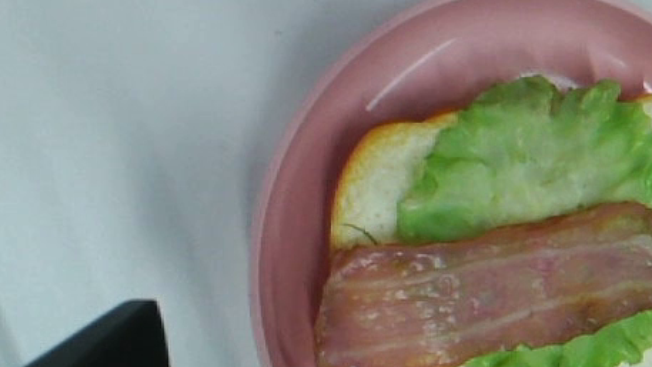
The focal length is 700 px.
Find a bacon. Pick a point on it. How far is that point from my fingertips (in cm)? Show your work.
Where the fingertips would meet: pixel (424, 344), depth: about 12.1 cm
Bacon: pixel (407, 313), depth: about 24.3 cm
Ahead = object depth - fingertip depth = 24.3 - 12.1 = 12.2 cm
Right of the fingertips: about -0.6 cm
Down from the fingertips: about 2.1 cm
Straight-line distance = sqrt(ahead^2 + right^2 + down^2) = sqrt(12.2^2 + (-0.6)^2 + 2.1^2) = 12.4 cm
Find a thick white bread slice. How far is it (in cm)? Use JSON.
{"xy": [381, 166], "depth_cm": 24.7}
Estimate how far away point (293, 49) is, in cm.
26.3
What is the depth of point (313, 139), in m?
0.25
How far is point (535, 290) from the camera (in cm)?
25.3
